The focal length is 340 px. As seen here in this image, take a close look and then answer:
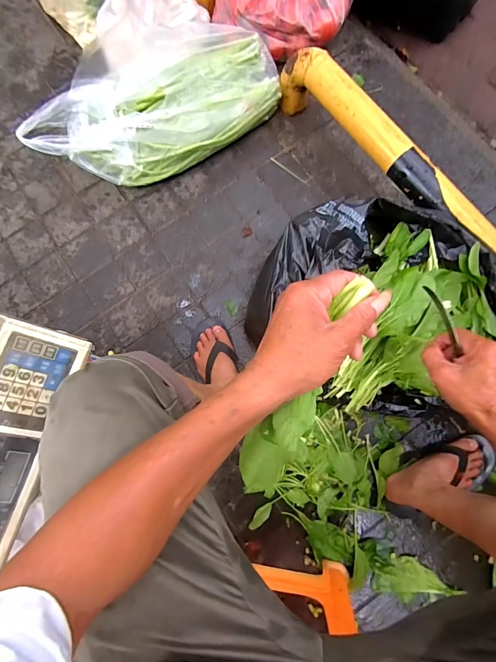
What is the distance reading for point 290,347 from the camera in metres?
0.245

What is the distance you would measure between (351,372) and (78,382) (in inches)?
18.54

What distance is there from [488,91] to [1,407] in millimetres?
1434

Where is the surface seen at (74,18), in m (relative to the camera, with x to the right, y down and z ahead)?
(-0.488, -0.877, 0.953)

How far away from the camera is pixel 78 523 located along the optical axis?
24.5 cm

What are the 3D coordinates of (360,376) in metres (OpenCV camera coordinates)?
(0.214, 0.086, 0.644)

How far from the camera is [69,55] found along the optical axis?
0.980 meters

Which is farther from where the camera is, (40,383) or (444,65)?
(444,65)

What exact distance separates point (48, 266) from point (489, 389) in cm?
93.8

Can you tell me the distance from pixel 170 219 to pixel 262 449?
701 mm

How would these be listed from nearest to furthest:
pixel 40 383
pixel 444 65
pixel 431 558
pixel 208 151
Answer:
1. pixel 40 383
2. pixel 431 558
3. pixel 208 151
4. pixel 444 65

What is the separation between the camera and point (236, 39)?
0.875 metres

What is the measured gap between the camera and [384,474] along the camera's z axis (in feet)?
2.438

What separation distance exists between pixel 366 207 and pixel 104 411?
0.478m

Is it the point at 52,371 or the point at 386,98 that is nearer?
the point at 52,371

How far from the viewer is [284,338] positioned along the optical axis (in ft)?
0.813

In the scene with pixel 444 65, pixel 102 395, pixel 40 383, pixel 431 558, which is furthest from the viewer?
pixel 444 65

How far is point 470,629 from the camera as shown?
32.3 cm

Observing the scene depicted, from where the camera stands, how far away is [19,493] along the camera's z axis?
0.407 metres

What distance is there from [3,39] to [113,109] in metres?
0.534

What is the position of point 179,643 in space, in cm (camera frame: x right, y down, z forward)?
(-6.1, 27.8, 30.2)

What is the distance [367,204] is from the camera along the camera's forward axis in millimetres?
541

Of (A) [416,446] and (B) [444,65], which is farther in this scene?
(B) [444,65]
